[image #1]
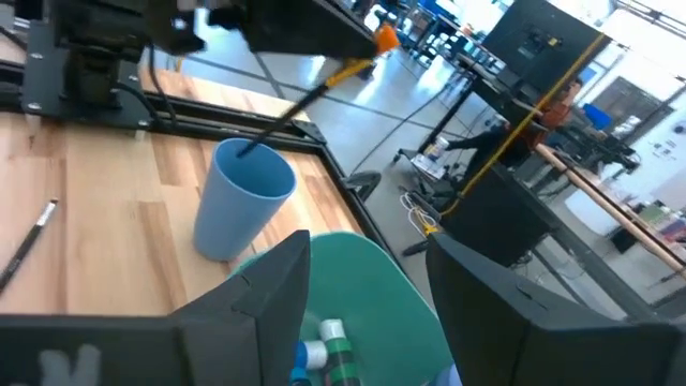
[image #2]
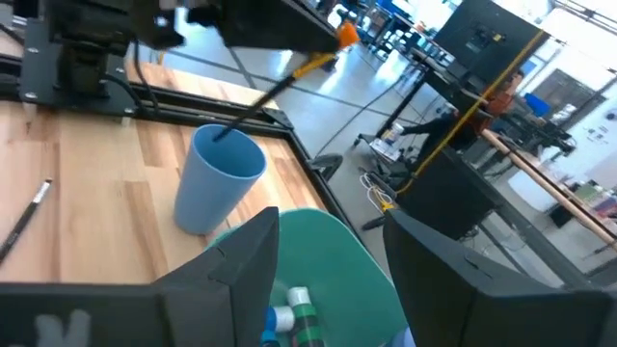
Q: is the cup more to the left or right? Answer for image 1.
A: Left
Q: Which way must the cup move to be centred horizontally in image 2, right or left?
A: Right
